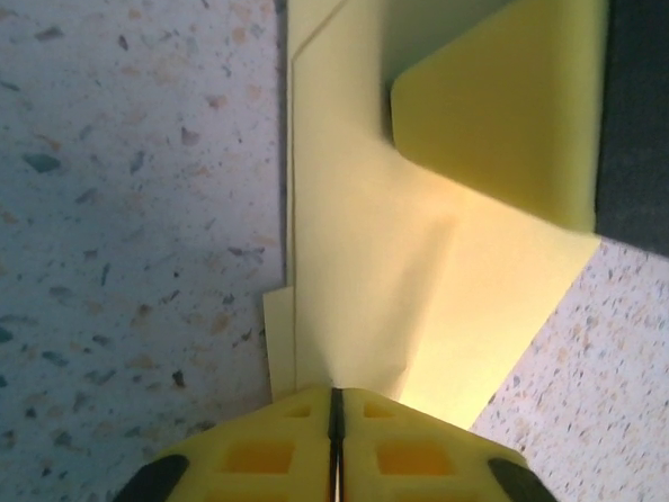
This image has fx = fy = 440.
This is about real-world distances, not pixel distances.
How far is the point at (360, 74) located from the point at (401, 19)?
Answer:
approx. 0.014 meters
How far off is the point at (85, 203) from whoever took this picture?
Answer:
approx. 0.066 meters
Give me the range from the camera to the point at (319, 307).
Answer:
approx. 0.089 meters
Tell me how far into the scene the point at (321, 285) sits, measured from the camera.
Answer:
approx. 0.088 meters
